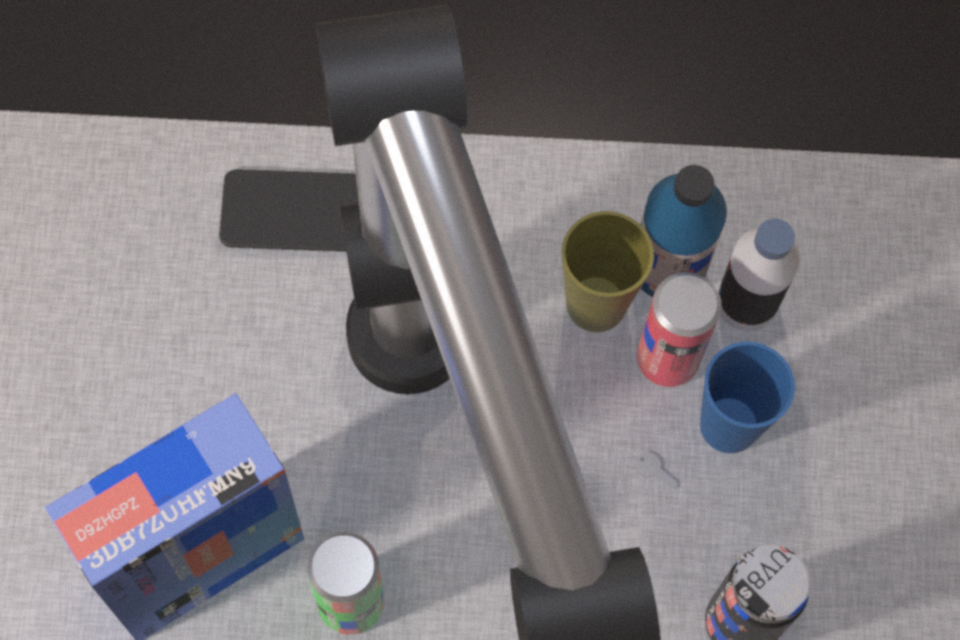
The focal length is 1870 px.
* **the box at (180, 518) vs the surface at (710, 387) nearer:** the box at (180, 518)
* **the surface at (670, 130) vs the bottle at (683, 224) nearer:** the bottle at (683, 224)
* **the can at (346, 582) vs the cup at (604, 267) nearer:** the can
* **the surface at (265, 115) vs the surface at (667, 479) nearer:** the surface at (667, 479)
* **real distance the can at (346, 582) to the bottle at (683, 224):** 0.38 m
* **Euclidean distance the surface at (231, 239) to the box at (180, 518):** 0.36 m
* **the surface at (670, 130) / the cup at (604, 267) distance:** 0.89 m
* **real distance the surface at (65, 117) to the surface at (667, 479):** 0.61 m
